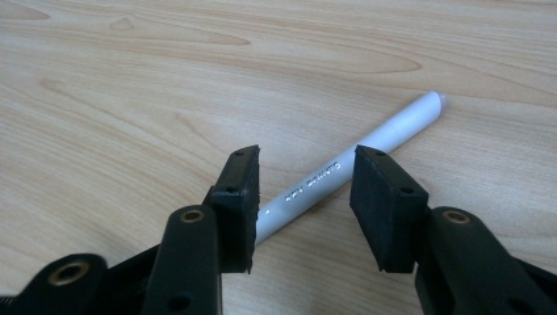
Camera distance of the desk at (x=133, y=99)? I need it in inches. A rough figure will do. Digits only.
7
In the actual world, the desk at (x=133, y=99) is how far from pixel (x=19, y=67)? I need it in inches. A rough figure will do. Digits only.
4
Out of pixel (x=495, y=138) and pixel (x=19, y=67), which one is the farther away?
pixel (x=19, y=67)
